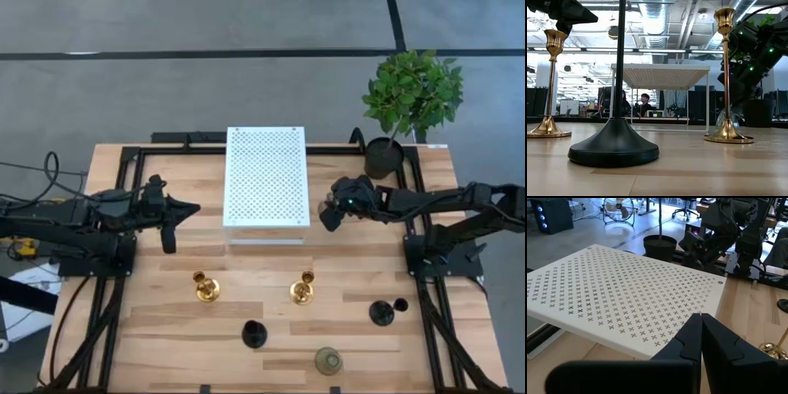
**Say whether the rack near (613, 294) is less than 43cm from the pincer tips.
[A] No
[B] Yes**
B

